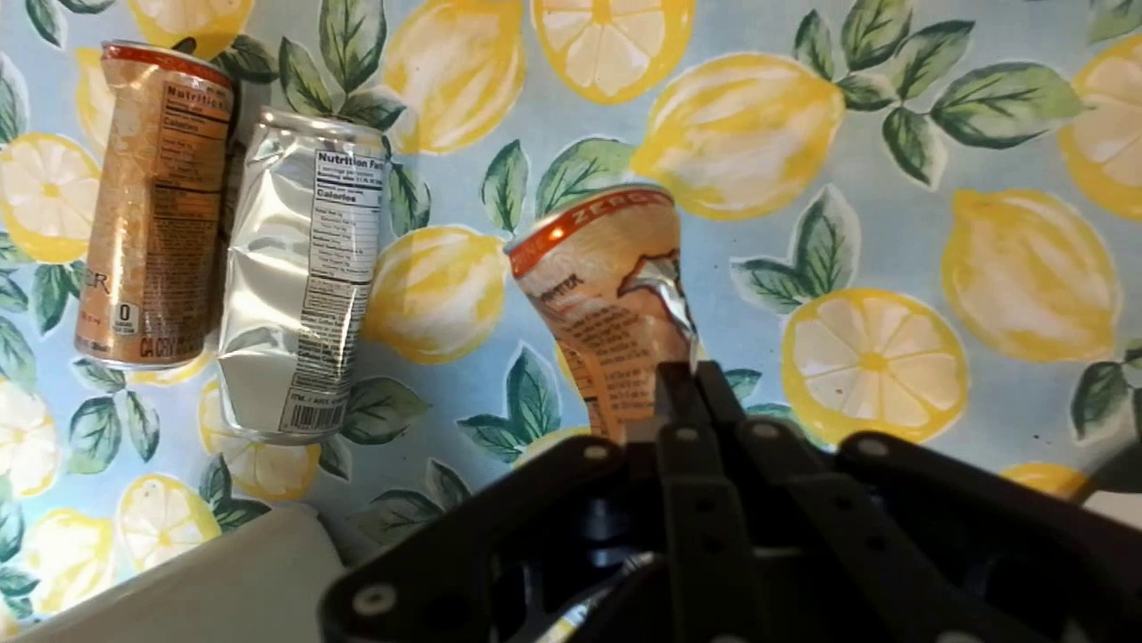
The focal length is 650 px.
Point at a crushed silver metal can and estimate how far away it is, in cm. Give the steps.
Location: (291, 276)
Opposite edges: (275, 443), (326, 119)
Apparent span = sqrt((326 - 275)^2 + (443 - 119)^2) = 328 px
Actual span ≈ 15.3 cm
Depth = focal length * actual span / apparent span = 650 * 15.3 / 328 = 30.3 cm
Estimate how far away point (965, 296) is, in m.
0.283
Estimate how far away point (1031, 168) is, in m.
0.270
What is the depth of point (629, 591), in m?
0.090
